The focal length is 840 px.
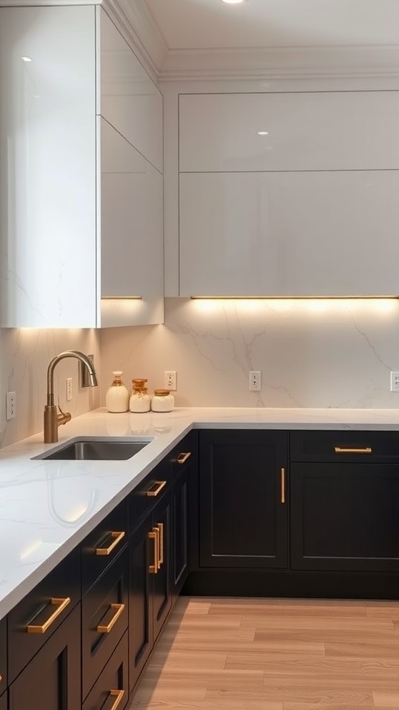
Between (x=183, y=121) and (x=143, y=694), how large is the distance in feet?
8.84

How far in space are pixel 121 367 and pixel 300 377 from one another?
3.15ft

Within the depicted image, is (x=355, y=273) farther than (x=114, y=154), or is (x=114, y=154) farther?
(x=355, y=273)

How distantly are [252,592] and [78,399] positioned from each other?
1.25m

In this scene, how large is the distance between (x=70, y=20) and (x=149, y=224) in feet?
3.74

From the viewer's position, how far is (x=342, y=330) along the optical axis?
4.43 m

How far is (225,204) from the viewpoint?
13.9 feet

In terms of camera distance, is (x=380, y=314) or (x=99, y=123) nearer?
(x=99, y=123)

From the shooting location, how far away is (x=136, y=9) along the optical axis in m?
3.38

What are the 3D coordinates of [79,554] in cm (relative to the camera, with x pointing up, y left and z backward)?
(-48, 29, -203)

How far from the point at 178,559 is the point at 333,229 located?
1769 millimetres

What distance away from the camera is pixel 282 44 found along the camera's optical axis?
402 cm

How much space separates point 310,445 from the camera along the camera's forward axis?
154 inches

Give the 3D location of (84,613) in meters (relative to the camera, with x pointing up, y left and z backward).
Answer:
(-0.64, 0.28, -2.08)

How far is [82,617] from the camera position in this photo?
2056mm

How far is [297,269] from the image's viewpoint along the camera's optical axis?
4.20m

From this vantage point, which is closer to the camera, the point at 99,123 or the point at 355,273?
the point at 99,123

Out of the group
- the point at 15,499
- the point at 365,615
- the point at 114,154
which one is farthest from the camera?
the point at 365,615

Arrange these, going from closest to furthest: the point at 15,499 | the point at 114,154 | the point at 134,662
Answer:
the point at 15,499
the point at 134,662
the point at 114,154

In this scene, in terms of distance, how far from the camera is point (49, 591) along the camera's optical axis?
179cm

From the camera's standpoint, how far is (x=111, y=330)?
4.53 metres

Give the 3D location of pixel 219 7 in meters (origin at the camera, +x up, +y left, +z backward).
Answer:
(1.44, -0.08, -3.50)

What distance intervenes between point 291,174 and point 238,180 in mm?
264
